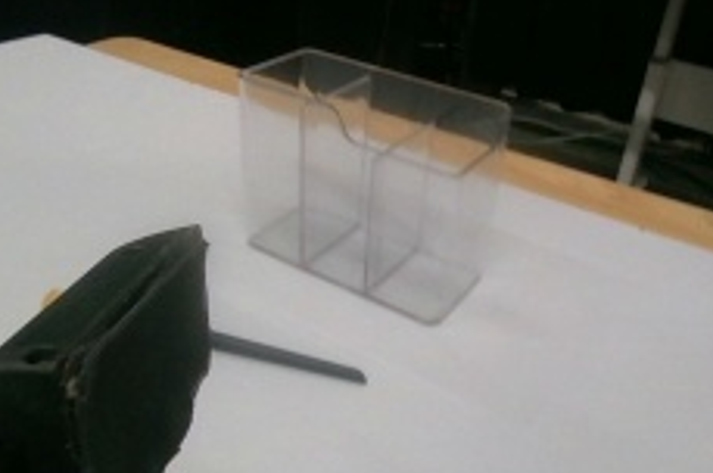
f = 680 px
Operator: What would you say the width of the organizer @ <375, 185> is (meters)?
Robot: roughly 0.133 m
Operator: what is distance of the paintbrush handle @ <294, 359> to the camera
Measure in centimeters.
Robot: roughly 31.0 cm
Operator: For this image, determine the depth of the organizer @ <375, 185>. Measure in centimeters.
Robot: roughly 31.6 cm
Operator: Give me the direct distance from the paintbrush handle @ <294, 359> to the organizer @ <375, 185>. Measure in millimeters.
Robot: roughly 88 mm
